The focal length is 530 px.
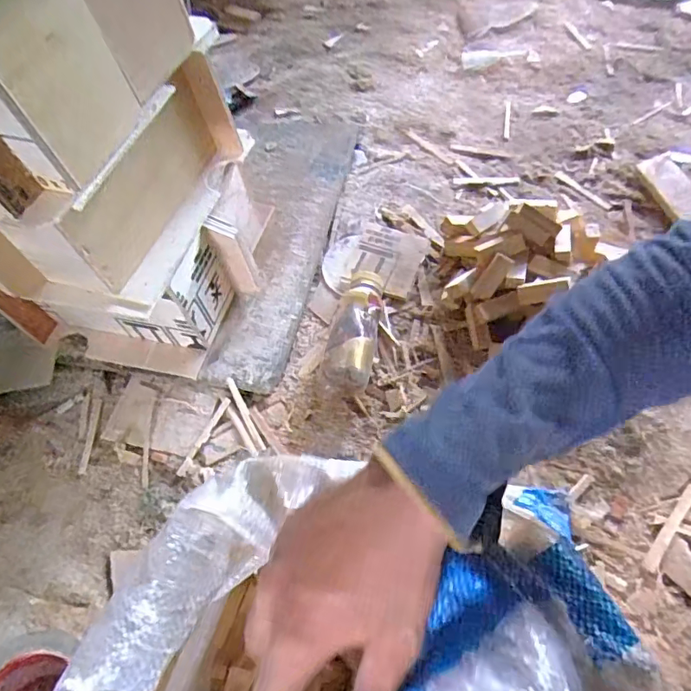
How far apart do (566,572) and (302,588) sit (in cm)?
16.3

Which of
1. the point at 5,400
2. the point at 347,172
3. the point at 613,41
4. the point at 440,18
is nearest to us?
the point at 5,400

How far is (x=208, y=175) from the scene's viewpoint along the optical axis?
0.580m

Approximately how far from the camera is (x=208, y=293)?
1.966 ft

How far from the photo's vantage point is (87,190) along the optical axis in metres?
0.400

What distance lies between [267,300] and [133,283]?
175 millimetres

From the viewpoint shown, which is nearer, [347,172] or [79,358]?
[79,358]

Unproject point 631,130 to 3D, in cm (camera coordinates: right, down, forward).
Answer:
(41.8, -31.4, 75.4)

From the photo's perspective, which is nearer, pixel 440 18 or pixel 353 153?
pixel 353 153

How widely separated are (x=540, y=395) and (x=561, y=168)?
599 millimetres

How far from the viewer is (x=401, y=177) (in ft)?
2.443

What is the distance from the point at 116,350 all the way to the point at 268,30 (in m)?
0.772

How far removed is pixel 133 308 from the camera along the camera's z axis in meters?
0.501

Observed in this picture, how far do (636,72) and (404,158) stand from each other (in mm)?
418

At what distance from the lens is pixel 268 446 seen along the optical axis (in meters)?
0.560

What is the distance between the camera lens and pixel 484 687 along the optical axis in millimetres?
223

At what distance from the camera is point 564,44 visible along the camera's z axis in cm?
89.9

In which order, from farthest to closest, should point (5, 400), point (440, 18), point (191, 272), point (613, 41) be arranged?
point (440, 18)
point (613, 41)
point (5, 400)
point (191, 272)

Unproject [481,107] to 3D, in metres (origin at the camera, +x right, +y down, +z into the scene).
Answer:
(0.220, -0.387, 0.843)

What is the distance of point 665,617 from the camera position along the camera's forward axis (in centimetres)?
44.6

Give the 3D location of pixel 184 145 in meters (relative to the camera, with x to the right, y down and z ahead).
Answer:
(-0.170, -0.212, 0.554)

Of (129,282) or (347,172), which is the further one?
(347,172)

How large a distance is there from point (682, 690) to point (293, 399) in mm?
421
